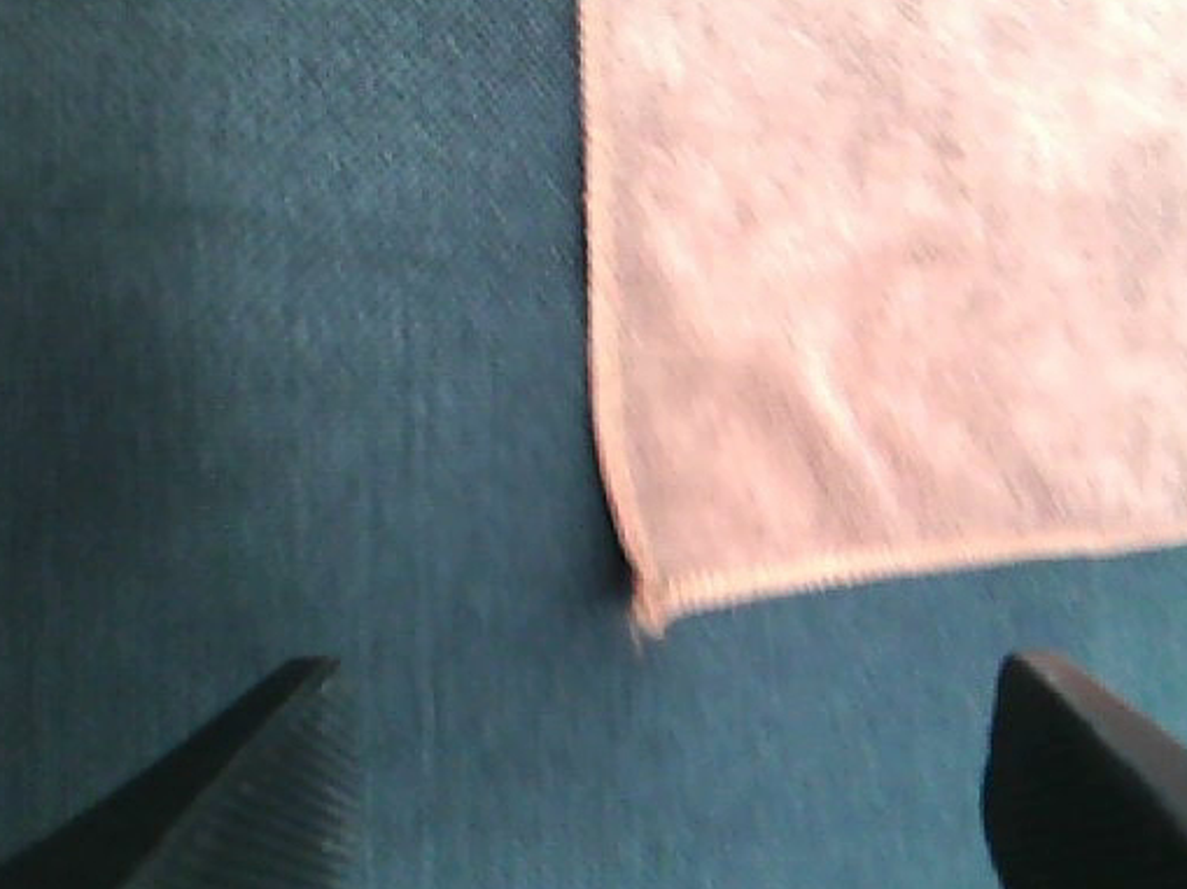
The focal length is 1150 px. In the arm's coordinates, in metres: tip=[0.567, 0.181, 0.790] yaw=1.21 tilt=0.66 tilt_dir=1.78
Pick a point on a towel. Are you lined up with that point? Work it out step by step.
Towel: pixel (980, 232)
Spot straight below the gripper: (417, 628)
Error right in the picture ≈ 0.137 m
Error up in the picture ≈ 0.076 m
Picture right, in the arm's axes = (cos(yaw), sin(yaw)) = (cos(1.21), sin(1.21)) = (0.353, 0.936)
Picture up, in the arm's axes = (-sin(yaw), cos(yaw)) = (-0.936, 0.353)
Move = error right × picture right + error up × picture up = 0.137 × (0.353, 0.936) + 0.076 × (-0.936, 0.353) = (-0.023, 0.155) m
Target = tip + move = (0.567, 0.181) + (-0.023, 0.155) = (0.544, 0.336) m
Length of the move = √((-0.023)² + 0.155²) = 0.157 m
Lined up (within 0.02 m)? 0.157 ≥ 0.02, so no
